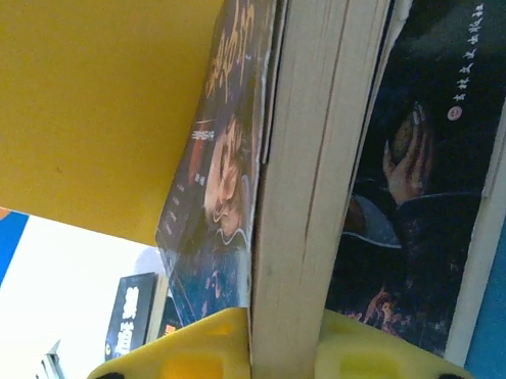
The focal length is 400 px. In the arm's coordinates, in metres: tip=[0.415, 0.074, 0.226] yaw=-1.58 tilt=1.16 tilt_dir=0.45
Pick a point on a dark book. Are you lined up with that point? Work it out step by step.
Dark book: at (313, 144)
Where the gripper would land if it went straight down: (403, 350)
Offset right in the picture ≈ 0.037 m, after correcting for the viewing angle (in raw pixels, the point is left of the landing spot)
Offset up in the picture ≈ 0.019 m
Picture right, in the arm's axes = (cos(yaw), sin(yaw)) = (cos(-1.58), sin(-1.58)) = (-0.009, -1.000)
Picture up, in the arm's axes = (-sin(yaw), cos(yaw)) = (1.000, -0.009)
Move = offset right · picture right + offset up · picture up = 0.037 · (-0.009, -1.000) + 0.019 · (1.000, -0.009) = (0.019, -0.037) m
New position = tip + move = (0.415, 0.074) + (0.019, -0.037) = (0.434, 0.037) m
Length of the move = √(0.019² + (-0.037)²) = 0.042 m
Lined up (within 0.02 m)? 0.042 ≥ 0.02, so no
